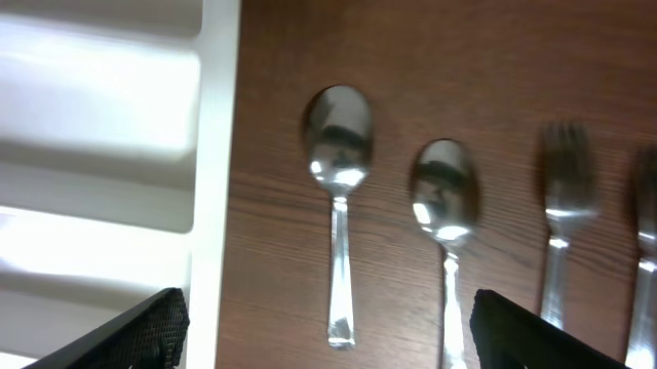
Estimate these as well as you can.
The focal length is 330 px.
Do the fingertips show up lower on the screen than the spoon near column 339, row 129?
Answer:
Yes
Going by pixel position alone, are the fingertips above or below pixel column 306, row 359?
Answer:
Above
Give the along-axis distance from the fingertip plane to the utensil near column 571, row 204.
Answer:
About 4.5 in
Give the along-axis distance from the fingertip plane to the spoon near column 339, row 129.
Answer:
About 5.4 in
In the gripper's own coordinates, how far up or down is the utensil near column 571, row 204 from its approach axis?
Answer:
Down: 1.1 in
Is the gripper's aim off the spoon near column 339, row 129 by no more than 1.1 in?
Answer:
Yes
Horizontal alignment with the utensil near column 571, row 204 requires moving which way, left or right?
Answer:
Right
